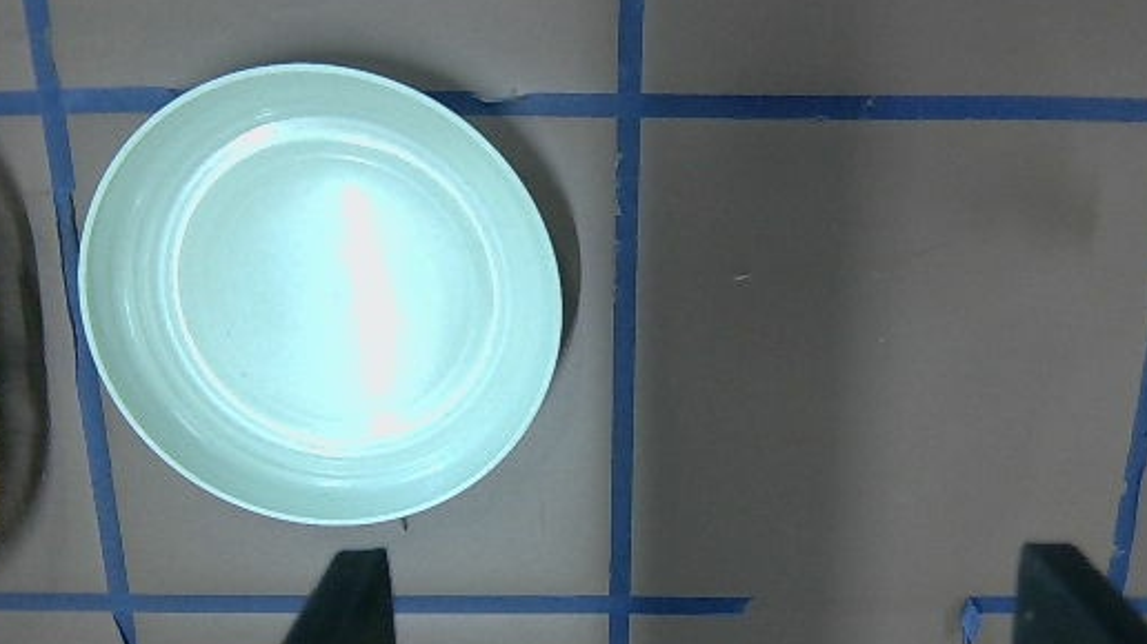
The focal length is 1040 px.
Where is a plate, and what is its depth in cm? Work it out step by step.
Location: (321, 278)
Edge pixels: (81, 294), (559, 294)
Apparent size = 559 - 81 = 478 px
True size ~ 19.7 cm
Distance from the camera = focal length * true size / apparent size = 1040 * 19.7 / 478 = 42.9 cm
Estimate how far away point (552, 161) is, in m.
0.44
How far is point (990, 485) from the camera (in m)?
0.49
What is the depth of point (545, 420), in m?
0.47
